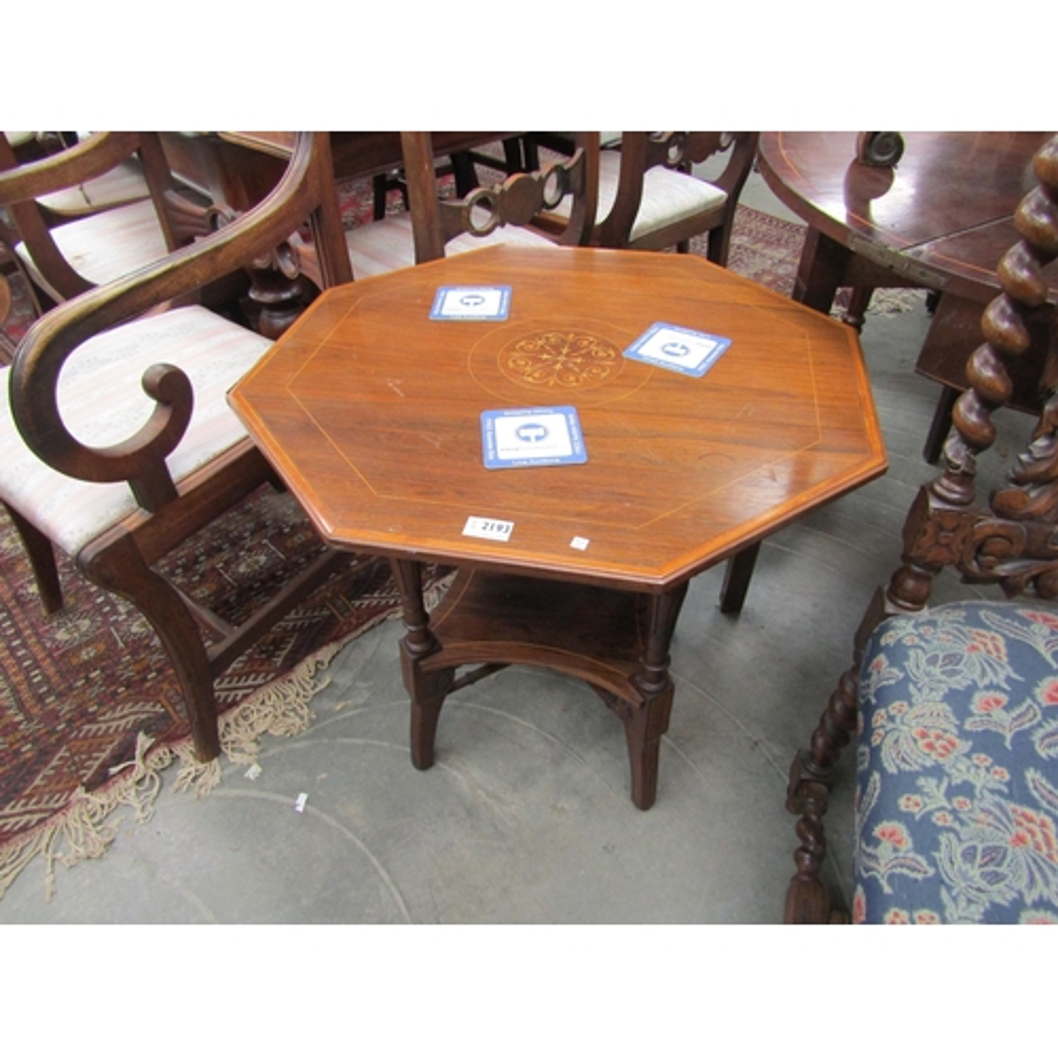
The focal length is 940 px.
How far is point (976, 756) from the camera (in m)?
0.878
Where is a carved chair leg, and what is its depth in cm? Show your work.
Location: (815, 803)
Endpoints: (798, 921), (853, 665)
Span in pixels = sqrt((853 - 798)^2 + (921 - 665)^2) = 262 px
Actual span: about 32.6 cm
Distance from the camera = focal length * actual span / span in pixels = 940 * 32.6 / 262 = 117.0 cm
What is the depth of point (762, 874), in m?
1.231
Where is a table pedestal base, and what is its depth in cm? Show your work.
Location: (546, 642)
Endpoints: (405, 627), (669, 676)
Span in pixels = sqrt((669 - 405)^2 + (676 - 627)^2) = 269 px
Actual span: about 35.0 cm
Distance from the camera = focal length * actual span / span in pixels = 940 * 35.0 / 269 = 122.3 cm
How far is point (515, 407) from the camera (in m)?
1.061
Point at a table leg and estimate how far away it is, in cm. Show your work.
Location: (652, 695)
Endpoints: (637, 807), (667, 593)
Span in pixels = sqrt((667 - 637)^2 + (807 - 593)^2) = 216 px
Actual span: about 26.8 cm
Distance from the camera = focal length * actual span / span in pixels = 940 * 26.8 / 216 = 116.6 cm
